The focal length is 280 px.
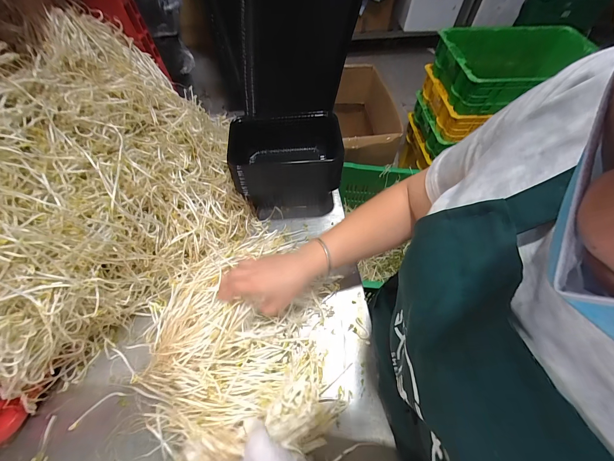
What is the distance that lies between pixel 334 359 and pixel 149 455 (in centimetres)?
25.1

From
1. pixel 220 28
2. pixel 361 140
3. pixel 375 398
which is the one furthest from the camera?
pixel 361 140

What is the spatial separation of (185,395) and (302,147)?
0.426 metres

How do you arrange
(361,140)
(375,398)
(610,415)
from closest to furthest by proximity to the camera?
(610,415)
(375,398)
(361,140)

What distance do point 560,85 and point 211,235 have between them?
44.9cm

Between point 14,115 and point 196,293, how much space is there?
12.16 inches

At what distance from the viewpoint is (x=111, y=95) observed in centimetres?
42.4

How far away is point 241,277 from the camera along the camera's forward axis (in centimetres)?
38.9

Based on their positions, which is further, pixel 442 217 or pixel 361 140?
pixel 361 140

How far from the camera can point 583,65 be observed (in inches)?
8.13

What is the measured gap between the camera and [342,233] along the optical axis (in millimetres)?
385

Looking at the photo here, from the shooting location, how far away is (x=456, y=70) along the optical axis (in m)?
1.100

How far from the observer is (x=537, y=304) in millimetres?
174

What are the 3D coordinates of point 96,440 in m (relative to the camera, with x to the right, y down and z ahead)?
(-0.259, 0.258, 0.349)

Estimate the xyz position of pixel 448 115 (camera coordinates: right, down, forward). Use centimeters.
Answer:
(56.4, -45.7, 112.8)

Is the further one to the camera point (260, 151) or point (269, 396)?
point (260, 151)

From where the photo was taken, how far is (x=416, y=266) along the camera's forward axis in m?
0.252

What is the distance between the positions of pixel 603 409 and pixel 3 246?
0.487 m

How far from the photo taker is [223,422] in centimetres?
34.3

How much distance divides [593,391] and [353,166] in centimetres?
81.1

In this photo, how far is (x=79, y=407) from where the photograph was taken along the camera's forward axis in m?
0.366

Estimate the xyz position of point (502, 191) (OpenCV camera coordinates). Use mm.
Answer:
(151, -30, 219)
